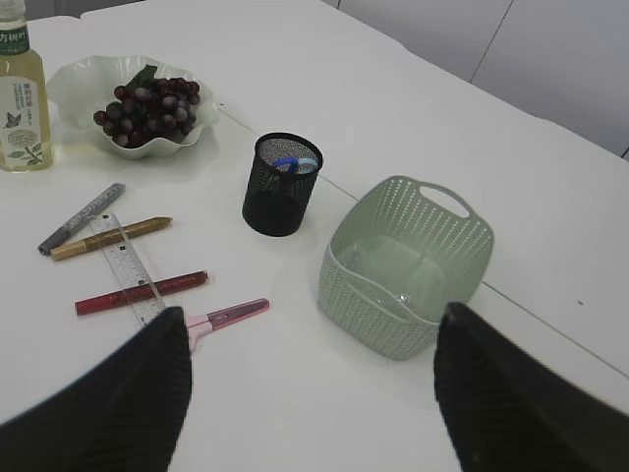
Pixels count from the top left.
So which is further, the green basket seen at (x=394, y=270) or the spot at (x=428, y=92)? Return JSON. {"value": "spot at (x=428, y=92)"}
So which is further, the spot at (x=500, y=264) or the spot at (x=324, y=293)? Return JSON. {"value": "spot at (x=500, y=264)"}
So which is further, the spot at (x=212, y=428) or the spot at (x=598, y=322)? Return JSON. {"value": "spot at (x=598, y=322)"}
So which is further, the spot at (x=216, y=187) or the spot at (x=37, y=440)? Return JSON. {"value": "spot at (x=216, y=187)"}
